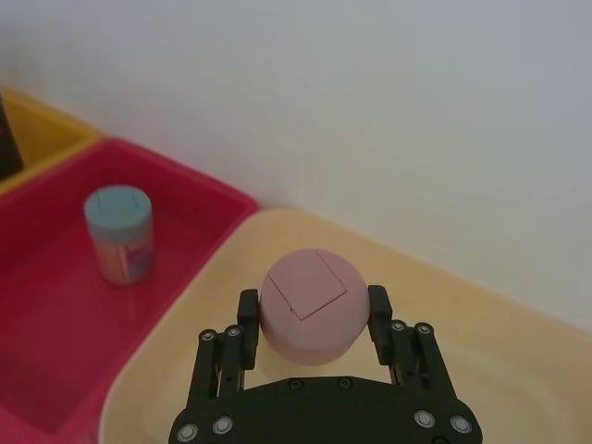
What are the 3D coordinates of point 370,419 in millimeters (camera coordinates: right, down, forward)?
(20, 54, 98)

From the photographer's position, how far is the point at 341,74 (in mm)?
258

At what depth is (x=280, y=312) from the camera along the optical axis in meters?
0.15

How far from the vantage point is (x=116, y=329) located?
0.973 feet

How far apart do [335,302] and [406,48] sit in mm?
173

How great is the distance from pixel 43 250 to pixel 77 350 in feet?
0.35

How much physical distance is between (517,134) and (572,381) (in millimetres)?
241

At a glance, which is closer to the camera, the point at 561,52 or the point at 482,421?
the point at 561,52

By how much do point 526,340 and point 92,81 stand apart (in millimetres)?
469

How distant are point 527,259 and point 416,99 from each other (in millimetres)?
158

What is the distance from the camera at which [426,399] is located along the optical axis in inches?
4.12

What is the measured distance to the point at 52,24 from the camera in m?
0.32

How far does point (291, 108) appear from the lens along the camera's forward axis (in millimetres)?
289

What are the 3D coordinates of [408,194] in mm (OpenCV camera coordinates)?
(90, -22, 296)

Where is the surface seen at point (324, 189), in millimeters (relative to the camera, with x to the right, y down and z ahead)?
(23, -29, 324)

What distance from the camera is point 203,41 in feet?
0.93

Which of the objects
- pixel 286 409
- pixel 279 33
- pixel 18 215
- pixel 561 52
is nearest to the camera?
pixel 286 409

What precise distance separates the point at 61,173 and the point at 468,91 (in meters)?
0.33

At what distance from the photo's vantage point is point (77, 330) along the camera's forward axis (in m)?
0.29

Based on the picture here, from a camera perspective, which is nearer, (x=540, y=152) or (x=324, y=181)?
(x=540, y=152)

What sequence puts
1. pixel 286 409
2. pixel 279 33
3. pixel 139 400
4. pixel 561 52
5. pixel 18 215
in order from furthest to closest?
pixel 18 215
pixel 279 33
pixel 139 400
pixel 561 52
pixel 286 409

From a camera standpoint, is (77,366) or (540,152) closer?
(540,152)

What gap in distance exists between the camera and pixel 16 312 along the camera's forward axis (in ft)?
0.94
